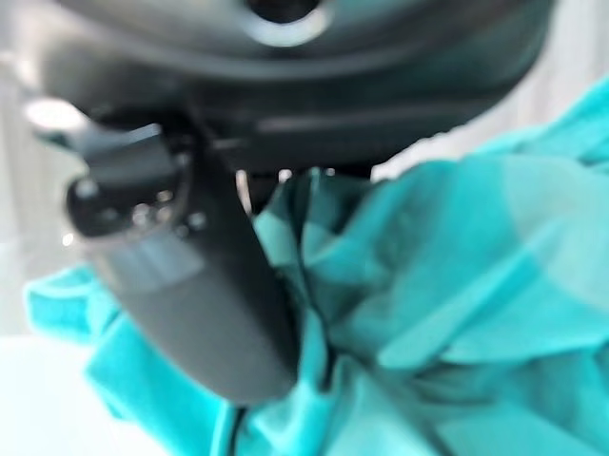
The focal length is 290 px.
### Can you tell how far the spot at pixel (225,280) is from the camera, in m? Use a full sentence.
The distance from the camera to the spot at pixel (225,280) is 0.063 m.

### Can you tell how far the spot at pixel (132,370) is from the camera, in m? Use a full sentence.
The distance from the camera to the spot at pixel (132,370) is 0.089 m.

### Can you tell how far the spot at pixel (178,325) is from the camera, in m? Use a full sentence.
The distance from the camera to the spot at pixel (178,325) is 0.066 m.

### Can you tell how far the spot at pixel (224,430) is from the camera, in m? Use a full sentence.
The distance from the camera to the spot at pixel (224,430) is 0.084 m.

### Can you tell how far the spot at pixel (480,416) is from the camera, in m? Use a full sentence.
The distance from the camera to the spot at pixel (480,416) is 0.074 m.

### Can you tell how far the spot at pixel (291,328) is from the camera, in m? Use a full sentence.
The distance from the camera to the spot at pixel (291,328) is 0.081 m.

